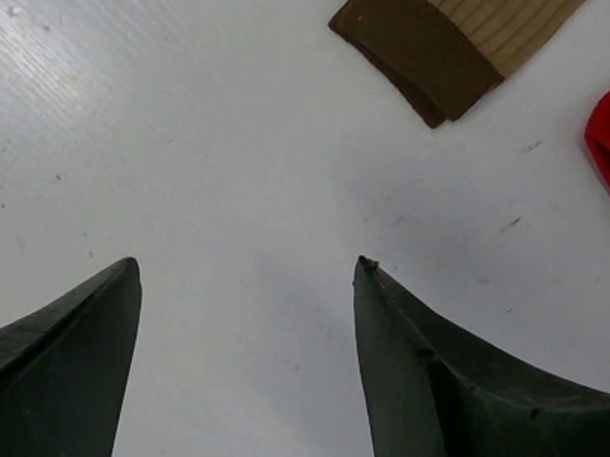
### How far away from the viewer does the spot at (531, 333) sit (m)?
about 0.297 m

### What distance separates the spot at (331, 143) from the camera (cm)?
about 26.7 cm

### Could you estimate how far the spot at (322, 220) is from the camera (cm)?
about 27.8 cm

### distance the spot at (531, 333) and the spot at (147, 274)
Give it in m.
about 0.187 m

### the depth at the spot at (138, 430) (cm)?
about 31.2 cm

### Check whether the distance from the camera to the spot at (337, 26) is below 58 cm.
yes

